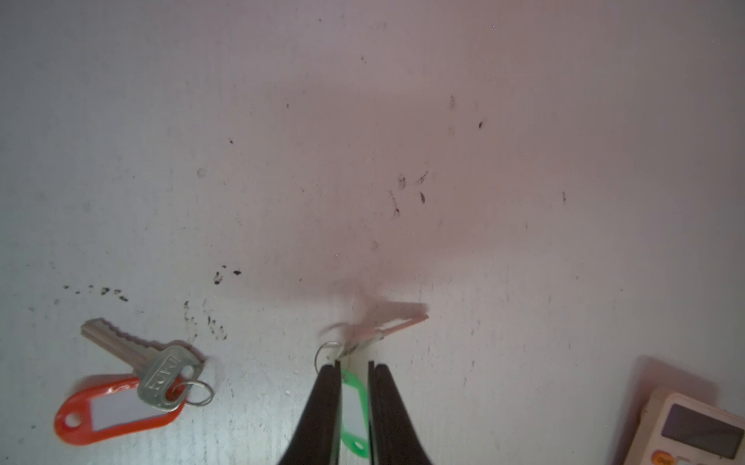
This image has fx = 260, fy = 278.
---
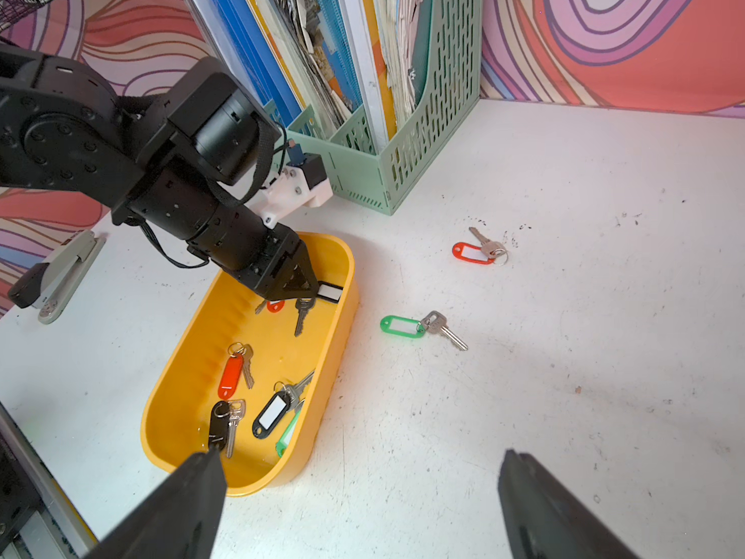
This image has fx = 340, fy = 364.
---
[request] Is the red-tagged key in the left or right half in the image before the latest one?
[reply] Left.
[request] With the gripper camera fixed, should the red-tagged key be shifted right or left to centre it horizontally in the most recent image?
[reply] Right.
